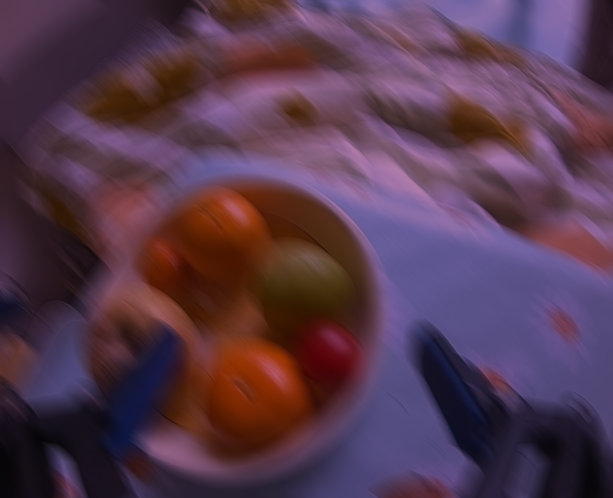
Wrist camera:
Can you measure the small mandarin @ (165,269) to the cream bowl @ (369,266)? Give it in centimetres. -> 13.3 cm
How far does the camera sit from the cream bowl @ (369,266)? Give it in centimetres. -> 16.7 cm
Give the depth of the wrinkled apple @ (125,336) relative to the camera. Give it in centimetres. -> 14.0 cm
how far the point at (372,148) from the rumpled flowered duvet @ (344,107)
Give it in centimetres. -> 11.7 cm
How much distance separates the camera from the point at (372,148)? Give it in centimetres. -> 50.1 cm
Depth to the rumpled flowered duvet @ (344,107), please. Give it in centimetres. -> 54.6 cm
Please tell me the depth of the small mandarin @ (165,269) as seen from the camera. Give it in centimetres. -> 19.1 cm
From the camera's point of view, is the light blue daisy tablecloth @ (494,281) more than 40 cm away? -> no
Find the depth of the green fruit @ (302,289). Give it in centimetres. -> 15.1 cm
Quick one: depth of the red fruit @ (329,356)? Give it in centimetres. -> 13.6 cm
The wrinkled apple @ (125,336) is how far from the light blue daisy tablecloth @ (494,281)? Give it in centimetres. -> 23.4 cm
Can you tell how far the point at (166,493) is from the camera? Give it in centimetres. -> 14.0 cm
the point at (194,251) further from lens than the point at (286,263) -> yes
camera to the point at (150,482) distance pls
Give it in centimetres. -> 14.4 cm
